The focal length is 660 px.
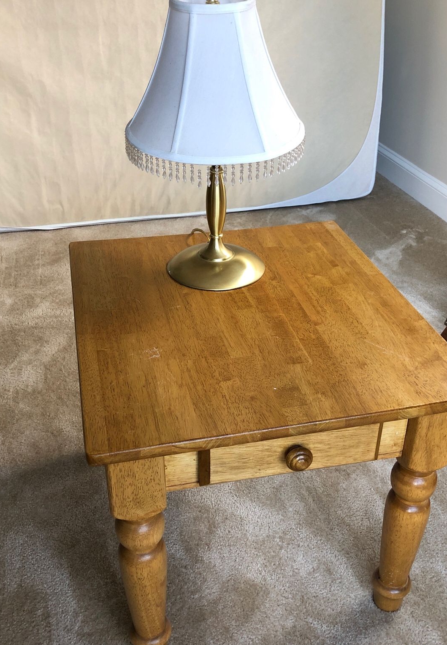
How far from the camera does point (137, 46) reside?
242 cm

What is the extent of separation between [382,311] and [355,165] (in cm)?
185

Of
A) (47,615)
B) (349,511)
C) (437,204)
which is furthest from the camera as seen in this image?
(437,204)

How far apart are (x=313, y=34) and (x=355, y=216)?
731 millimetres

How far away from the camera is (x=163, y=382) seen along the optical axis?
38.9 inches

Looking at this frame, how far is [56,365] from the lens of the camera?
6.23 ft

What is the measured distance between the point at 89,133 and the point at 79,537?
1.64 metres

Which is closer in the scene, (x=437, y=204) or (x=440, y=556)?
(x=440, y=556)

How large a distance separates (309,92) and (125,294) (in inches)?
69.3

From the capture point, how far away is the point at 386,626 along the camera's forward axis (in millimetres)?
1200

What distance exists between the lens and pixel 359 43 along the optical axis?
2.63m

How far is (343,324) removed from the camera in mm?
1136

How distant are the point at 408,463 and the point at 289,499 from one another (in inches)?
19.4

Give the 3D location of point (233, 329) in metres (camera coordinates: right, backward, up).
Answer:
(0.02, -1.12, -0.01)

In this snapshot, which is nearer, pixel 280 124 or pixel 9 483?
pixel 280 124

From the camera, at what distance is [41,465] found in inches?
61.4

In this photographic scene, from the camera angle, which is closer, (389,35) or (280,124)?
(280,124)

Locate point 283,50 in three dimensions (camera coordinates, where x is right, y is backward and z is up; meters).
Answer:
(0.23, -2.55, 1.04)

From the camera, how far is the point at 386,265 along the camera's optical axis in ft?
7.95

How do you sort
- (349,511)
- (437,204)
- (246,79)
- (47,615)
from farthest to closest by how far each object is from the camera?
(437,204)
(349,511)
(47,615)
(246,79)

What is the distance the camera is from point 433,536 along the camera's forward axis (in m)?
1.38

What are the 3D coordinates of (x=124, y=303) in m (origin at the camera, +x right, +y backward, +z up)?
(-0.18, -1.18, 0.03)

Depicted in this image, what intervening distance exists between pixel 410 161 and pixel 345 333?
2100 mm
